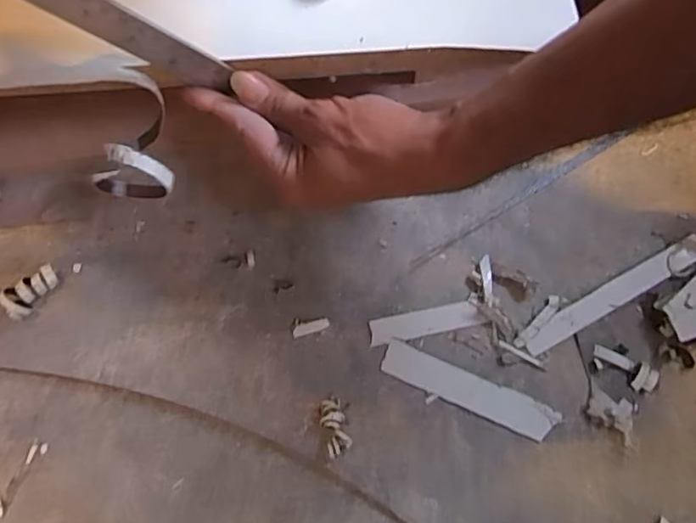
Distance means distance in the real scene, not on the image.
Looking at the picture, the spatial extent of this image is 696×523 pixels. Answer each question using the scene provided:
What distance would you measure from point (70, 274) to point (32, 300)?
0.106ft

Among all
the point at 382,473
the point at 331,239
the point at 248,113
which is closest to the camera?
the point at 248,113

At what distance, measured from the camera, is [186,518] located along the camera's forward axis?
362 millimetres

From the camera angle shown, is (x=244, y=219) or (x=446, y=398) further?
(x=244, y=219)

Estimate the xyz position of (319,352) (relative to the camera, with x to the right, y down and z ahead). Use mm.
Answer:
(-21, 67, 400)

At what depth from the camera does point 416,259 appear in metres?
0.425

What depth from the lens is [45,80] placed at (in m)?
0.324

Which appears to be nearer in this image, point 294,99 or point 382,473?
point 294,99

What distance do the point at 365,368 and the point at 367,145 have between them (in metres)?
0.171

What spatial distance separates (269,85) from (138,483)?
0.279 m

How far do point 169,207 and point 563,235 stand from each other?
31.9cm

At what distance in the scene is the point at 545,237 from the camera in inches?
16.92

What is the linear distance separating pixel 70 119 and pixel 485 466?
423 mm

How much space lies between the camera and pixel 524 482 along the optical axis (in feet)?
1.210

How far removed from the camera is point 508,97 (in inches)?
10.44

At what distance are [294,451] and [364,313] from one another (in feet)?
0.361

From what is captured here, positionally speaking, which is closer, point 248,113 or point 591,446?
point 248,113

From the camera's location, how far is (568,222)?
17.16 inches

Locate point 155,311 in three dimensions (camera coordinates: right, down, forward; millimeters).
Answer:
(-146, 38, 413)

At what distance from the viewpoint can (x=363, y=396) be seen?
1.274 ft

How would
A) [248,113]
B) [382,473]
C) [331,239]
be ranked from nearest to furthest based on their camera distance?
[248,113] < [382,473] < [331,239]

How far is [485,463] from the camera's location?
0.373 metres

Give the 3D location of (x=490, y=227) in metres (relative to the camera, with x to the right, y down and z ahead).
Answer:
(0.113, -0.027, 0.430)
